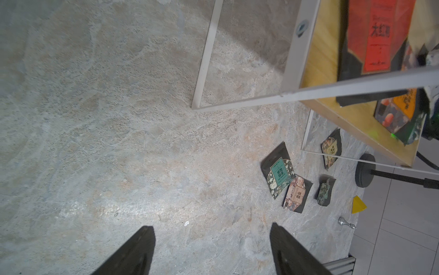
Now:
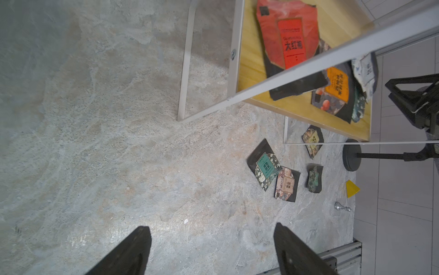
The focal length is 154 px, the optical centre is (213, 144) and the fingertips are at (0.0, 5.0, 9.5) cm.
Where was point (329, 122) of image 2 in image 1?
[385, 142]
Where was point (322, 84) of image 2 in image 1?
[397, 94]
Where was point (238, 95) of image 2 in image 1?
[301, 92]
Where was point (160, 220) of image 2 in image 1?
[158, 220]
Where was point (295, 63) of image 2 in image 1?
[378, 59]
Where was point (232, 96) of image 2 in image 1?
[291, 92]
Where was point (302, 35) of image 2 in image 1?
[393, 18]
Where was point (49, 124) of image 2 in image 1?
[30, 89]
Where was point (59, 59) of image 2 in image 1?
[49, 3]
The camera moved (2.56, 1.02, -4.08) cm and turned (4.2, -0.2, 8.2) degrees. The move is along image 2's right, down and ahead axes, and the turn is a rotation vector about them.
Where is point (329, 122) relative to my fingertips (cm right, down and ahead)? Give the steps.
Match in image 1: (385, 142)
Lens distortion: small
With the camera's turn undone = (385, 142) rotated by (-4.2, 0.2, -8.2) degrees = (384, 129)
Parallax in x = 384 - 329 = 55 px
Pixels from centre = 384 - 213 = 171 px
Depth = (focal length * move right - pixels from centre * move ahead) / parallax = (154 * 2.56 - 171 * (-4.08)) / 55 = (394.24 - (-697.68)) / 55 = 1091.92 / 55 = 19.9 cm
Right of the camera ~ 15.1 cm
Down from the camera ~ -2.6 cm
From the fingertips = (right, down, depth) - fingertips = (15.1, -2.6, 19.9) - (0.0, 5.0, 9.5) = (15.1, -7.6, 10.4) cm
If I closed now, would that point be between the fingertips? no
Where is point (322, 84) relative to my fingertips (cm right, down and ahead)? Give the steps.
Match in image 1: (397, 94)
Lens distortion: small
With the camera's turn undone = (397, 94) rotated by (-4.2, 0.2, -8.2) degrees = (385, 81)
Parallax in x = 385 - 322 = 63 px
Pixels from centre = 385 - 213 = 172 px
Depth = (focal length * move right - pixels from centre * move ahead) / parallax = (154 * 2.56 - 172 * (-4.08)) / 63 = (394.24 - (-701.76)) / 63 = 1096 / 63 = 17.4 cm
Right of the camera ~ 12.4 cm
Down from the camera ~ -6.4 cm
From the fingertips = (right, down, depth) - fingertips = (12.4, -6.4, 17.4) - (0.0, 5.0, 9.5) = (12.4, -11.4, 7.9) cm
If I closed now, would that point be between the fingertips? no
